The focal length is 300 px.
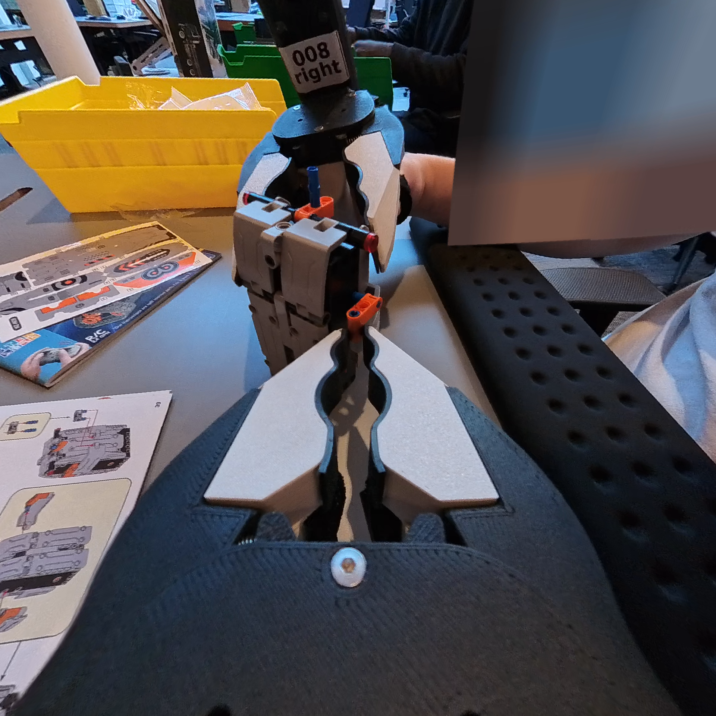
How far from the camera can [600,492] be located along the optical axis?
151mm

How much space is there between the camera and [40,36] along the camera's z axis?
1.731 feet

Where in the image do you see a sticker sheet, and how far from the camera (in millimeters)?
(89, 279), 282 millimeters

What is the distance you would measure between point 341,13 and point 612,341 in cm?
33.8

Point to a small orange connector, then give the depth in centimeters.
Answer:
(363, 308), 14.6 centimeters

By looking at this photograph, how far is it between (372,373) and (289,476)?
46 millimetres

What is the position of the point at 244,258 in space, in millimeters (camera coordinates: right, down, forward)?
(-56, -49, 149)

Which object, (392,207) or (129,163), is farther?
(129,163)

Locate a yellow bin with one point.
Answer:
(135, 147)

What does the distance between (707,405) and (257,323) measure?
0.938ft

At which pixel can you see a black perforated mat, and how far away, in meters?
(562, 387), 0.193 meters

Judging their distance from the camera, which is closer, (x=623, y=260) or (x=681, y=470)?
(x=681, y=470)

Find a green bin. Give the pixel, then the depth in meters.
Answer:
(263, 66), 0.482 meters

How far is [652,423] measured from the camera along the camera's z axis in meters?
0.178

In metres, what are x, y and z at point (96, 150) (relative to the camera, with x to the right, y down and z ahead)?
(-0.282, -0.223, 0.324)

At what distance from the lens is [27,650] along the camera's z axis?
0.118 meters

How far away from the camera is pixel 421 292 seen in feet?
0.945

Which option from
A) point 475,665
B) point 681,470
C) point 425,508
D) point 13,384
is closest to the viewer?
point 475,665

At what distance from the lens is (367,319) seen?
0.147m

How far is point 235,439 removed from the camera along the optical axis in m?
0.078

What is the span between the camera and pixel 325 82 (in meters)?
0.210

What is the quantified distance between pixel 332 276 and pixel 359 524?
4.96 inches
